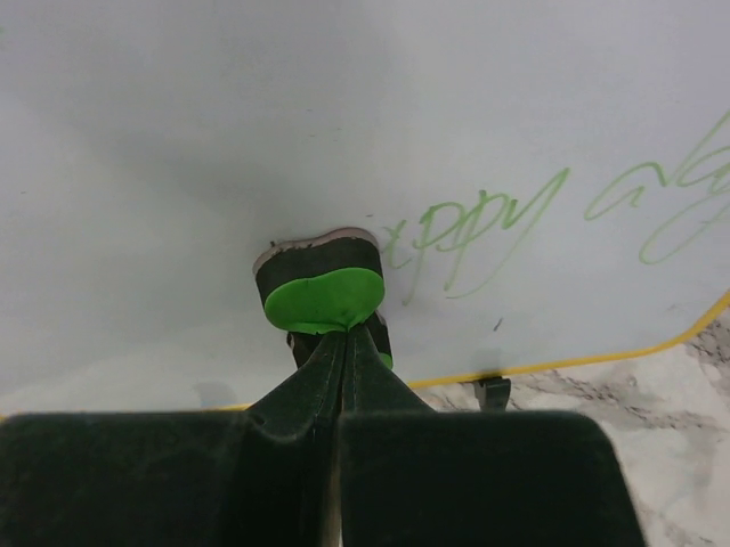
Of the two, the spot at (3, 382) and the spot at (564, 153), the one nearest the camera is the spot at (564, 153).
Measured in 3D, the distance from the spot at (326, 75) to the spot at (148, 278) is 9.5 cm.
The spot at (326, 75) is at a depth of 9.6 cm.
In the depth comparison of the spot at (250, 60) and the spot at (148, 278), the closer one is the spot at (250, 60).
